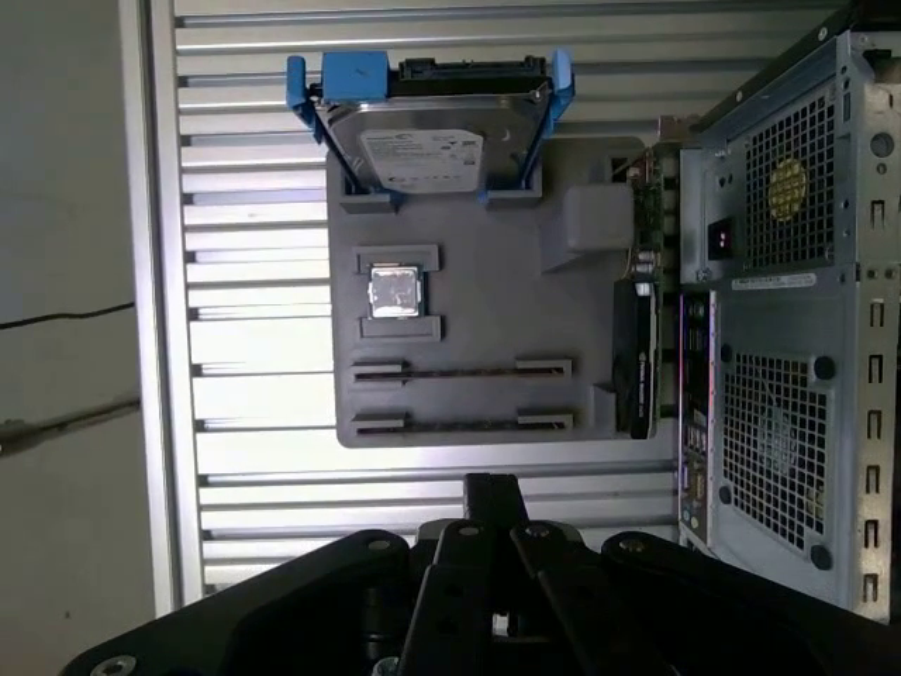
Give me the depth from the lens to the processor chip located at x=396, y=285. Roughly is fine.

36 centimetres

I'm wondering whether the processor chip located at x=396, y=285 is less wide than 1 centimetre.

No

